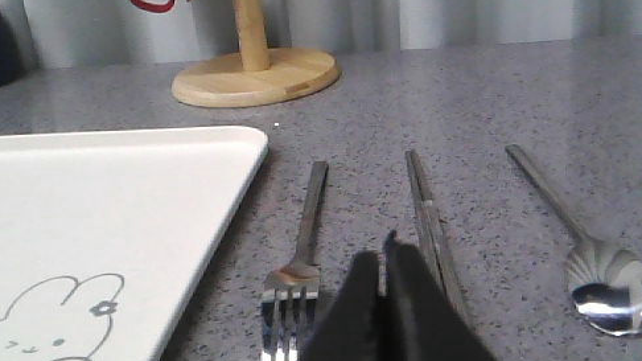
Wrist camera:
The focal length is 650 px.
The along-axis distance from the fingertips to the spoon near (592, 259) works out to 15.9 centimeters.
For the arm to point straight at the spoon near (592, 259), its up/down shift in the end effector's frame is 9.4 centimeters down.
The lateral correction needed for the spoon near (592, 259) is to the right.
